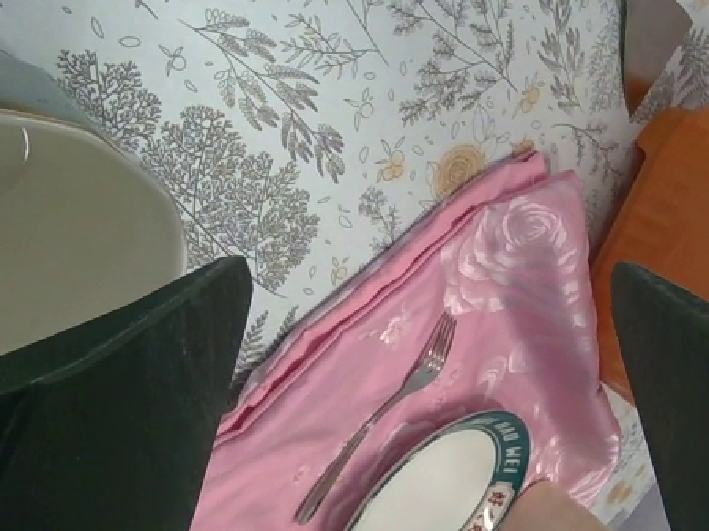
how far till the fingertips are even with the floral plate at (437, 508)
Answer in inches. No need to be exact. 2 inches.
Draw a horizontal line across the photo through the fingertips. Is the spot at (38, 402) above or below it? Below.
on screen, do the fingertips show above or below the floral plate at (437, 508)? Above.
